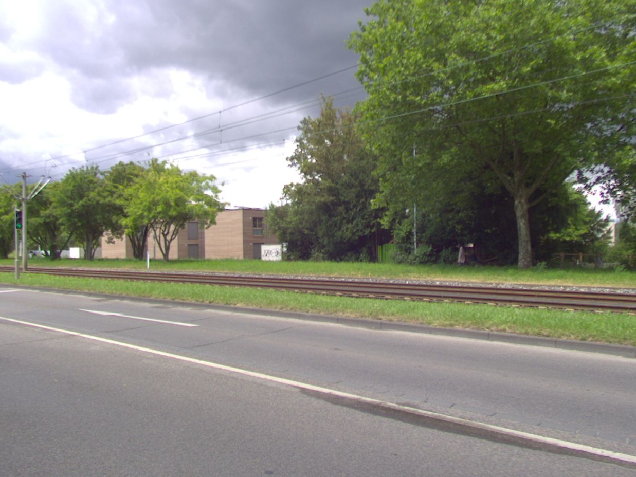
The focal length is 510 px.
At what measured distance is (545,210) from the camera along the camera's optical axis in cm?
3056

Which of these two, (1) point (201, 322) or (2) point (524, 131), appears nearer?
(1) point (201, 322)

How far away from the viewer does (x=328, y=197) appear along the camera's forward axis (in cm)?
3748

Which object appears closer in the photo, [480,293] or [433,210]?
[480,293]

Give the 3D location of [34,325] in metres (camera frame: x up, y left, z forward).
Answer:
(-1.65, 5.53, 9.76)

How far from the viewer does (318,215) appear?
41.1m

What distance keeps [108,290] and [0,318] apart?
5.33 metres

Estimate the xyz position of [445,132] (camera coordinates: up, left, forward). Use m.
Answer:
(4.82, -5.96, 24.36)

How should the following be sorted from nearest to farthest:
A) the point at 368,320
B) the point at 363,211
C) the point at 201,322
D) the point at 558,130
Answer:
the point at 368,320, the point at 201,322, the point at 558,130, the point at 363,211

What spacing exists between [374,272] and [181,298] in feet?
41.5

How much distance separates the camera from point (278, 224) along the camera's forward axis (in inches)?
1699

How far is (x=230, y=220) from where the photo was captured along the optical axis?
58308mm

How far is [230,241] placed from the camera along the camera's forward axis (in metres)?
58.3

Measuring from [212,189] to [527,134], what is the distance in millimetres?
25751

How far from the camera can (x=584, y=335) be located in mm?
7718

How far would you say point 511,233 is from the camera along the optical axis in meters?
31.2

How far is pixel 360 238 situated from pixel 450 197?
448 inches

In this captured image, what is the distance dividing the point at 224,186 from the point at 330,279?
1779 centimetres

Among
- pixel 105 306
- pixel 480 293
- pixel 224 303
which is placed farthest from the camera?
pixel 480 293

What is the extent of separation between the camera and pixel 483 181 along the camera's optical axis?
94.5 feet

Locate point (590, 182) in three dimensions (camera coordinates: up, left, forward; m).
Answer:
(2.15, -10.84, 20.97)

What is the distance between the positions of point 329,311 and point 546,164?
17.8 meters

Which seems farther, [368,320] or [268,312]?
[268,312]
